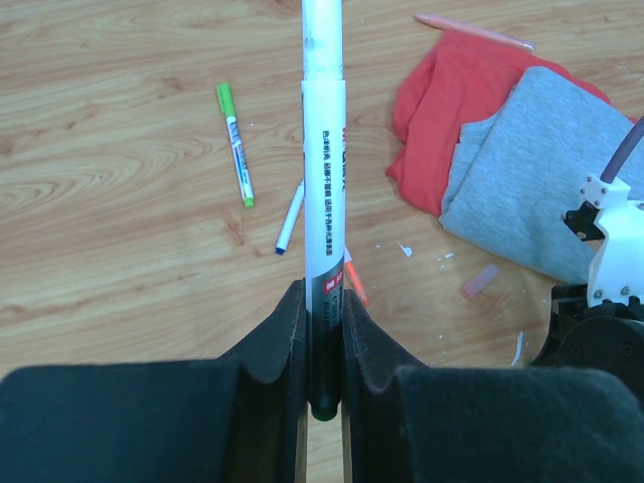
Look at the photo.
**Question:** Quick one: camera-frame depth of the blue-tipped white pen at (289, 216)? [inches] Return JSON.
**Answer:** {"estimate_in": 15.0}

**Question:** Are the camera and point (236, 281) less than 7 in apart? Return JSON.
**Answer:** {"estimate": false}

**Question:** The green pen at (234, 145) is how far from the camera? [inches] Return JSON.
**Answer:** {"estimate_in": 15.6}

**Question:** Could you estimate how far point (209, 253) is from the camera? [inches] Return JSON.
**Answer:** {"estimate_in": 14.8}

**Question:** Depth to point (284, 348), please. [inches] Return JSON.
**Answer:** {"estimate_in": 3.5}

